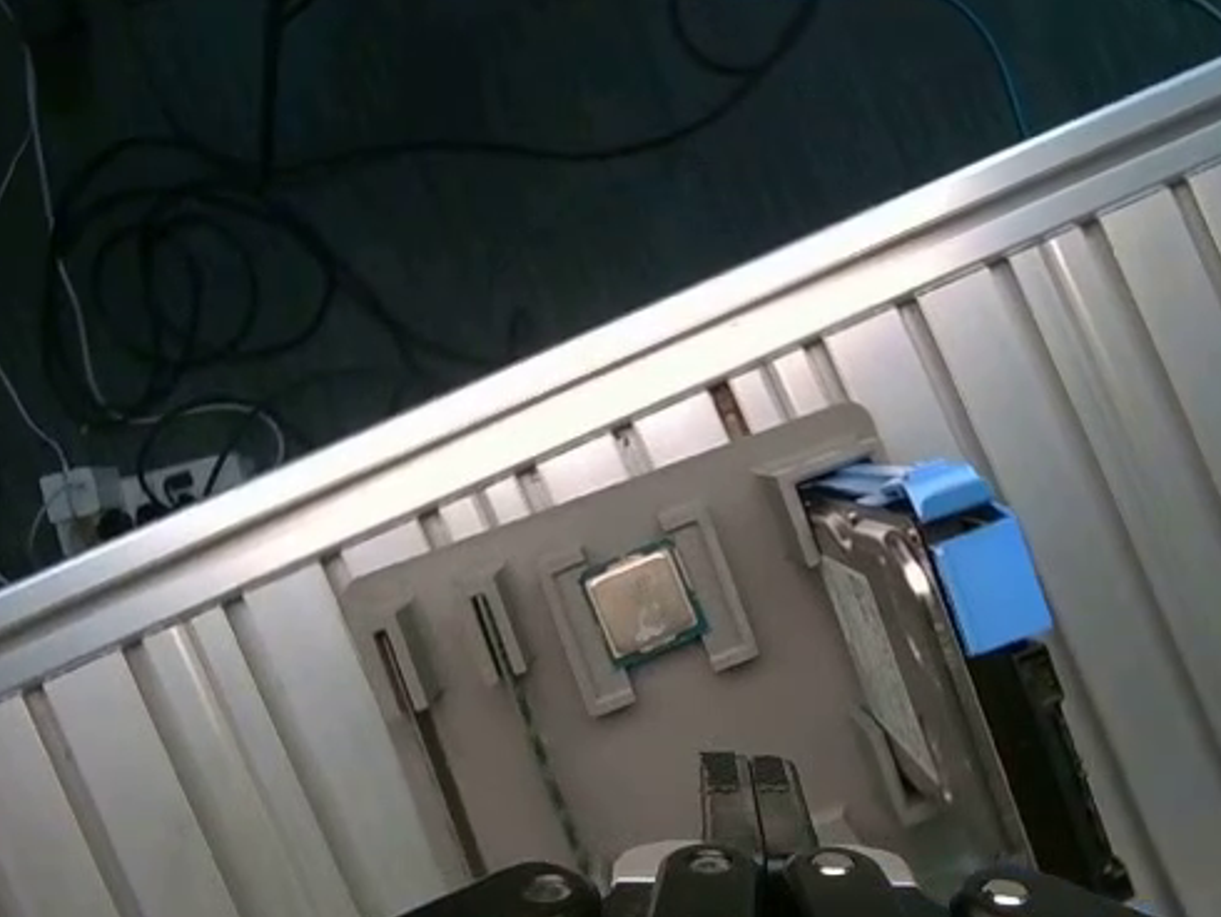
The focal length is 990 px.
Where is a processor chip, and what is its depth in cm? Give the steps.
Position in the image: (639, 596)
Opposite edges: (624, 556), (659, 649)
Span in pixels = √((659 − 624)² + (649 − 556)²) = 99 px
True span ≈ 3.6 cm
Distance = focal length × true span / span in pixels = 990 × 3.6 / 99 = 36.0 cm
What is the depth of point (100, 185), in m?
1.18
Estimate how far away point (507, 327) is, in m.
1.19
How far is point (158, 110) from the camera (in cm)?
118.1
